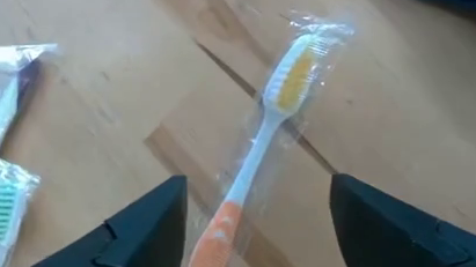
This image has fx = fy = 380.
The gripper is lined up with the handle seen at column 212, row 252 once it moves 2cm to the left and 3cm down.
Pointing the TCP at the toothbrush seen at column 286, row 88 means moving it in the image up.
To line the gripper up with the toothbrush seen at column 286, row 88, it needs to move 1cm to the right.
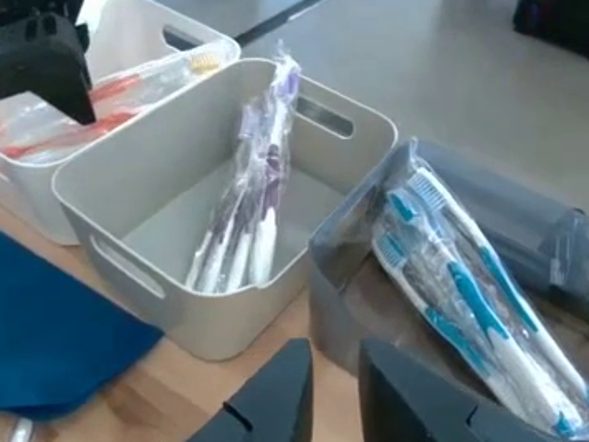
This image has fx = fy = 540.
To line the gripper up with the toothbrush seen at column 424, row 184, it needs to move 7cm to the right.
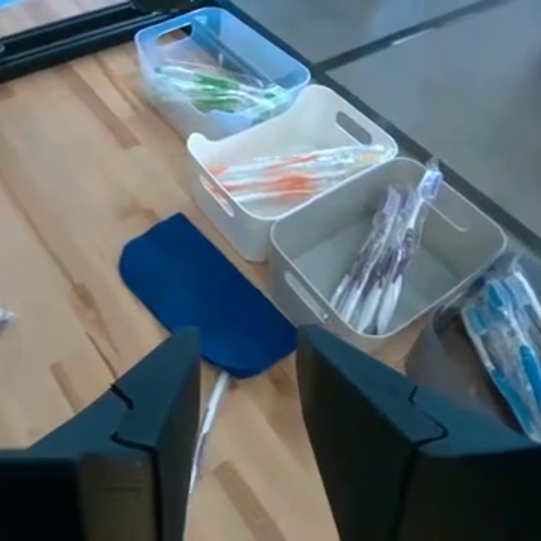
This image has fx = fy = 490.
To line the gripper up with the toothbrush seen at column 523, row 295, it needs to move 26cm to the right.
